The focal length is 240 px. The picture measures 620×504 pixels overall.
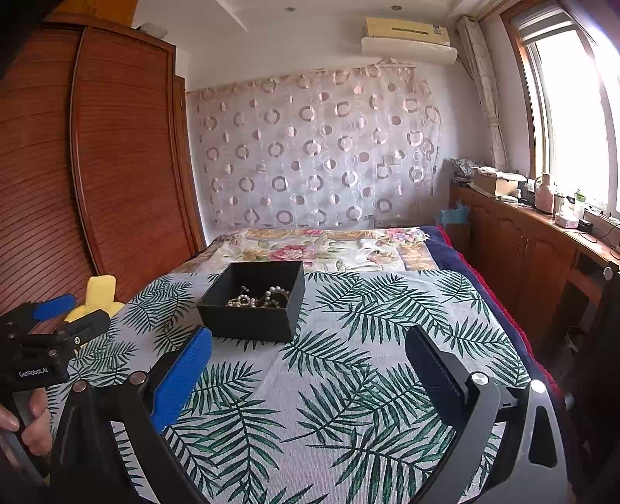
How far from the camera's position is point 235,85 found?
172.6 cm

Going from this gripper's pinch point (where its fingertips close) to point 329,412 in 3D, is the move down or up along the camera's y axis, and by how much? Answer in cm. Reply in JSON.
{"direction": "down", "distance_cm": 11.1}

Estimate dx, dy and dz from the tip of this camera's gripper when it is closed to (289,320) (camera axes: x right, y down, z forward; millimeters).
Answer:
(-25, 34, 154)

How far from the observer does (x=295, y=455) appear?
15.8cm

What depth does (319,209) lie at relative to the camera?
2173mm

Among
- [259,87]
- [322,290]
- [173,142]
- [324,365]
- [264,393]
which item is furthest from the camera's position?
[259,87]

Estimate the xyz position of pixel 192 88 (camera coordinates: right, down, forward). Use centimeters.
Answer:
(-119.1, -176.7, 174.4)

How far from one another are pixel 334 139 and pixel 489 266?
63.50 inches

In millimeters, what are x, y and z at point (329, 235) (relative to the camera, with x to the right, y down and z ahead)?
(127, -162, 1461)

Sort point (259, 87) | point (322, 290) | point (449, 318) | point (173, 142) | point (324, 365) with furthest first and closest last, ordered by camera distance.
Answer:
point (259, 87), point (173, 142), point (322, 290), point (449, 318), point (324, 365)

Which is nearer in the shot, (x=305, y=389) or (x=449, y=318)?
(x=305, y=389)

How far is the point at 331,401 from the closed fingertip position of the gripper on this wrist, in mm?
134

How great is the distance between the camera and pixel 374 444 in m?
0.159

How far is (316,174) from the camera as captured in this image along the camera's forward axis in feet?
6.695

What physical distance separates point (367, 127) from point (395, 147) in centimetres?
30.3

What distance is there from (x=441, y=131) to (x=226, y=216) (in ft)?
7.403

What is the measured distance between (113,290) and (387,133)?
215.2 cm

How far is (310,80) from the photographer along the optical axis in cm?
166.6

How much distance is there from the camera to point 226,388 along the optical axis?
0.231 metres

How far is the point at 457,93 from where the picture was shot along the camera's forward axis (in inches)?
58.40

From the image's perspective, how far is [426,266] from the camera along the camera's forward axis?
3.276 ft

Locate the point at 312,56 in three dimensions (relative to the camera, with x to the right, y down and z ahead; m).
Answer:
(0.029, -1.845, 1.558)

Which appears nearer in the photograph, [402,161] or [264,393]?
[264,393]

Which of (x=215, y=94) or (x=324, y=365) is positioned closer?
(x=324, y=365)

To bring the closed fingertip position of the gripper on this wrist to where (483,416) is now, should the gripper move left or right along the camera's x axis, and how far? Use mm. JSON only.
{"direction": "right", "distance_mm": 48}

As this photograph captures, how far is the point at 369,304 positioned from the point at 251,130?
6.918 feet

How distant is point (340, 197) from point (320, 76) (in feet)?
3.809
